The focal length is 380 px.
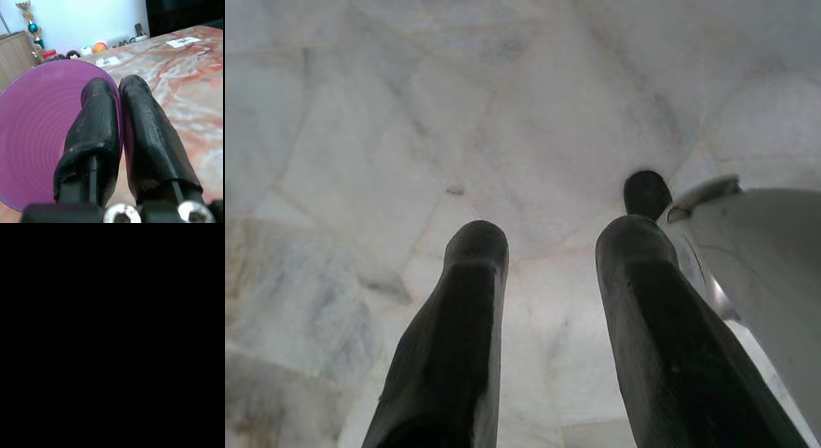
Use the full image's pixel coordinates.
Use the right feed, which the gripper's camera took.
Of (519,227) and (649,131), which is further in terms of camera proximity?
(519,227)

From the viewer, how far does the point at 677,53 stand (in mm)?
546

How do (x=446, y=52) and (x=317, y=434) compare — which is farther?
(x=317, y=434)

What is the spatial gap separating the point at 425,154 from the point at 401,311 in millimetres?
283

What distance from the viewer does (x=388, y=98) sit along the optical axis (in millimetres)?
641

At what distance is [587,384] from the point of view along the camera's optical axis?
653 mm

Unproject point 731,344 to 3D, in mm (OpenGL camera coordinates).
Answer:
(35, -21, -66)

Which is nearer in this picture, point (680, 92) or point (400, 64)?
point (680, 92)

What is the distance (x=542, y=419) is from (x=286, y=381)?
51.8cm

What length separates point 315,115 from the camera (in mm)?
674

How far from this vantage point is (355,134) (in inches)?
26.11

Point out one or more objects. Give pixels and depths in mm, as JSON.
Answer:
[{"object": "marble floor", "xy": [412, 112], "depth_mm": 636}]

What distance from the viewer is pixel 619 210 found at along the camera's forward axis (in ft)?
1.945

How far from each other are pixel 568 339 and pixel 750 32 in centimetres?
52.3

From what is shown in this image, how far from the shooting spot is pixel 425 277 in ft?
2.217

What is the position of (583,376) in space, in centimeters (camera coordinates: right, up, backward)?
(9.5, -25.6, -65.2)

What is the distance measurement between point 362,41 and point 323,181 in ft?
0.820

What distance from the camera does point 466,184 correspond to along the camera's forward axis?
635 mm
